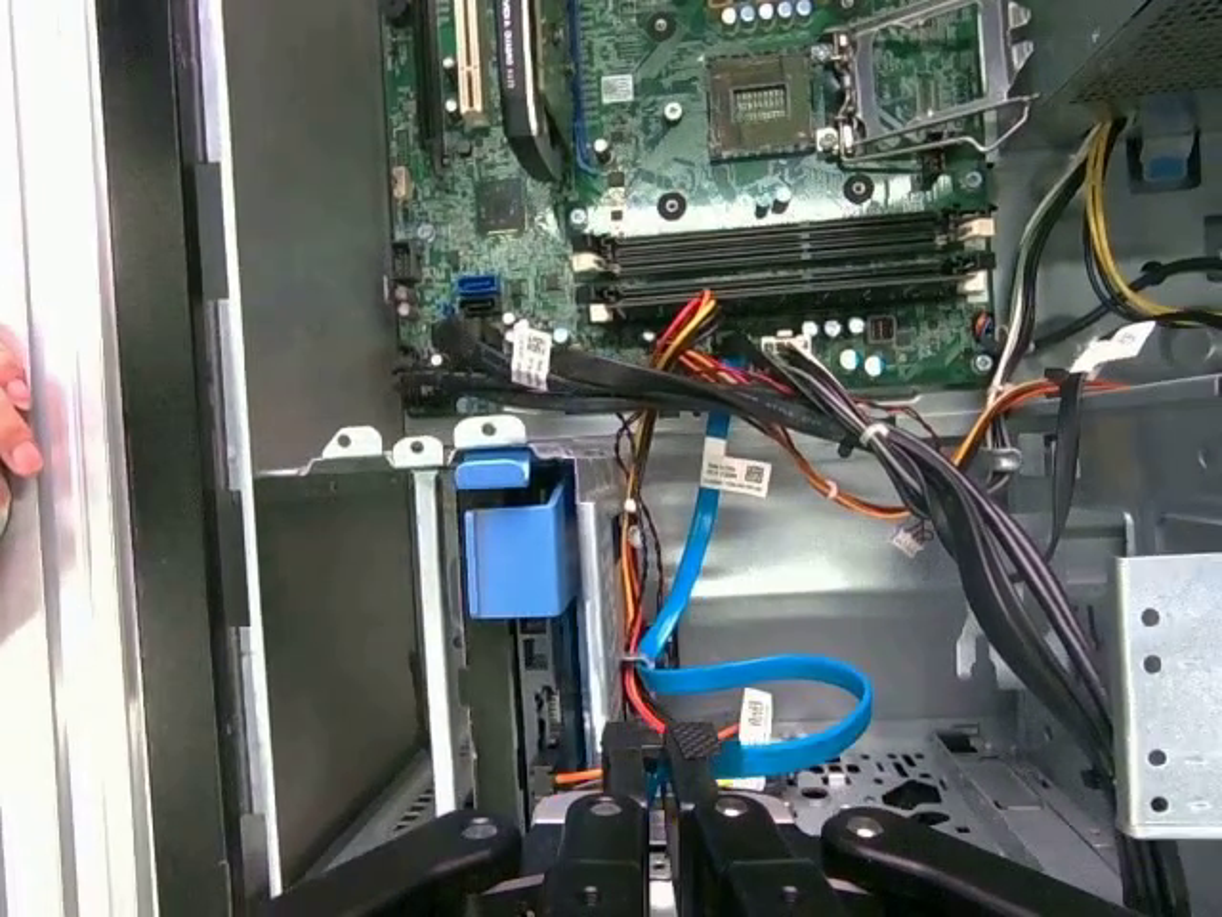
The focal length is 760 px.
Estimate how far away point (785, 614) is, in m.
0.33
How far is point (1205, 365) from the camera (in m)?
0.28
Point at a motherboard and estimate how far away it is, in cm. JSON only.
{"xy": [604, 161], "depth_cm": 31.2}
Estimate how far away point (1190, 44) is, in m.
0.23
